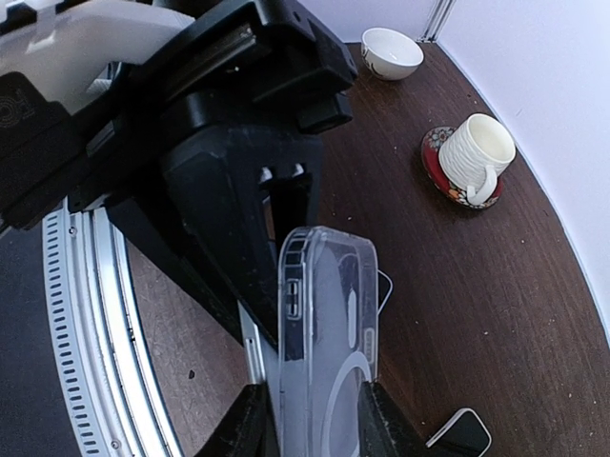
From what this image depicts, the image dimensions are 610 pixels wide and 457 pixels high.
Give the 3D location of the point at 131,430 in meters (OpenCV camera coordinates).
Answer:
(-0.201, 0.230, 0.275)

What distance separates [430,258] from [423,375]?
15.6 cm

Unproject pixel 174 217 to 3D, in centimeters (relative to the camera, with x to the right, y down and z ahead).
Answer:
(-4.1, -0.3, 9.4)

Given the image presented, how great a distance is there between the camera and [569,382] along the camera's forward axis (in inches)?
14.51

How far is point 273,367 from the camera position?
0.316ft

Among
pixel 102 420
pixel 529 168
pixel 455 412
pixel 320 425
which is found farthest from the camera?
pixel 529 168

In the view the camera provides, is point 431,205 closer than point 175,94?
No

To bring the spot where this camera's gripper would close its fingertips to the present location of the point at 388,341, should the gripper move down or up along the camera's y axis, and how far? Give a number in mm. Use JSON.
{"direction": "down", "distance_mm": 84}

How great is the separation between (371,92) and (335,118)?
48.2 cm

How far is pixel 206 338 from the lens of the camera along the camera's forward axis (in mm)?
335

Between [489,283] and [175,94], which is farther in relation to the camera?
[489,283]

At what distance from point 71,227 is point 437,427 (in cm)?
53.9

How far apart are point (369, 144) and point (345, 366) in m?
0.417

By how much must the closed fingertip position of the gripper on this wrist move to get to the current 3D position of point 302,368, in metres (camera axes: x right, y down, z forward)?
(-0.004, -0.011, 0.000)

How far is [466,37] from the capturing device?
1.968 ft

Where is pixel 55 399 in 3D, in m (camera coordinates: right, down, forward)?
(-0.305, 0.208, 0.266)

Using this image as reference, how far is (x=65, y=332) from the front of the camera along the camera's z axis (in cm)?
30.2

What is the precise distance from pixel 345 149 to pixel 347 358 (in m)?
0.391

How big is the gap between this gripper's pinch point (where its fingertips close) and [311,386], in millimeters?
5

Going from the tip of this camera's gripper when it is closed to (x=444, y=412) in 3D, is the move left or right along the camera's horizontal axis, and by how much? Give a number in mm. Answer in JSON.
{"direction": "right", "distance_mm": 167}

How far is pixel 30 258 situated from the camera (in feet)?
1.068

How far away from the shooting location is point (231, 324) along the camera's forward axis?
0.334 ft

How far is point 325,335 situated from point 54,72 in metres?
0.102

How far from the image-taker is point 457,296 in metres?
0.401

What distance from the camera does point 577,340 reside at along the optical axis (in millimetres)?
401

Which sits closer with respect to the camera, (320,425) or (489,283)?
(320,425)

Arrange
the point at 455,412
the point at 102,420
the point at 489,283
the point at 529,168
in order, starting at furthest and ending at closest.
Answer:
the point at 529,168, the point at 489,283, the point at 455,412, the point at 102,420
